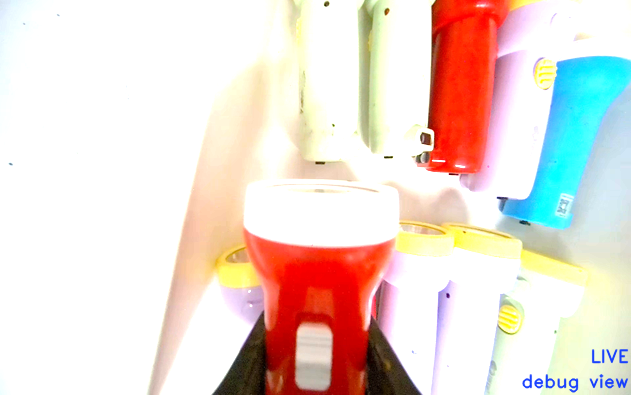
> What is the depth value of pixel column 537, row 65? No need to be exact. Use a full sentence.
From where the picture was taken, pixel column 537, row 65 is about 0.14 metres away.
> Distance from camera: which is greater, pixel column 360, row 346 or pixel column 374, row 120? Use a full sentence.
Of pixel column 360, row 346 and pixel column 374, row 120, the more distant from the viewpoint is pixel column 374, row 120.
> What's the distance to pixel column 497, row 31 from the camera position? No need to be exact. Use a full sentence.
In this image, the depth of pixel column 497, row 31 is roughly 0.14 metres.
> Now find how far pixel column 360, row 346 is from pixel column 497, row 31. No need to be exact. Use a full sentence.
Pixel column 360, row 346 lies at a distance from pixel column 497, row 31 of about 0.19 metres.
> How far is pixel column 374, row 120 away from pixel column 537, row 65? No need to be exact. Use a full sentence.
The 3D distance between pixel column 374, row 120 and pixel column 537, row 65 comes to 0.11 metres.
